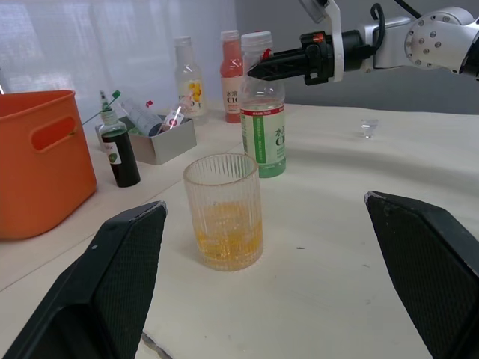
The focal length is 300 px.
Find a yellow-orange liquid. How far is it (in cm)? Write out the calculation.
Position in the image: (230, 241)
Opposite edges: (198, 243), (262, 229)
Apparent size = √((262 − 198)² + (243 − 229)²) = 66 px
True size ≈ 6.2 cm
Depth = focal length × true size / apparent size = 300 × 6.2 / 66 = 28.2 cm
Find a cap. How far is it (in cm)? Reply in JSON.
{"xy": [257, 41], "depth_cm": 35.8}
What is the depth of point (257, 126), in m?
0.401
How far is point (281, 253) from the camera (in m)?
0.296
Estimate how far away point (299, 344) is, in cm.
21.0
